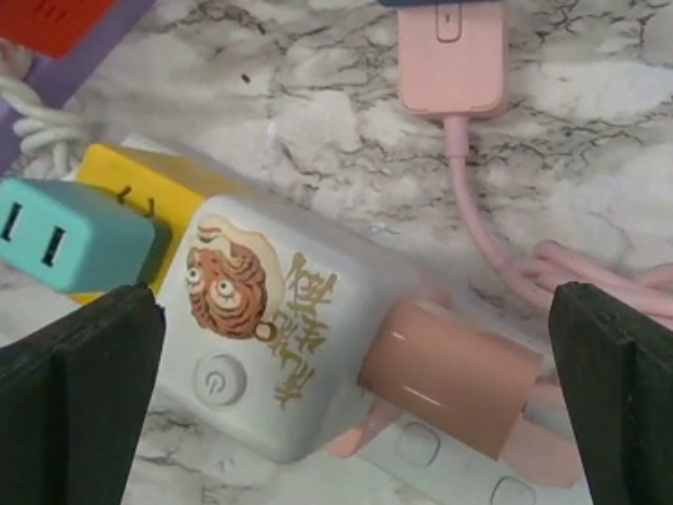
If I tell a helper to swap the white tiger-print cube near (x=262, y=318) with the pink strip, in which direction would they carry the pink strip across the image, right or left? left
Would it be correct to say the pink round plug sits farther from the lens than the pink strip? no
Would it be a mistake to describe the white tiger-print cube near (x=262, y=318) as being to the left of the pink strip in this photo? no
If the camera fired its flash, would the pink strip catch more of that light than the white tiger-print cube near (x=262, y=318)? no
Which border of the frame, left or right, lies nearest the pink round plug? right
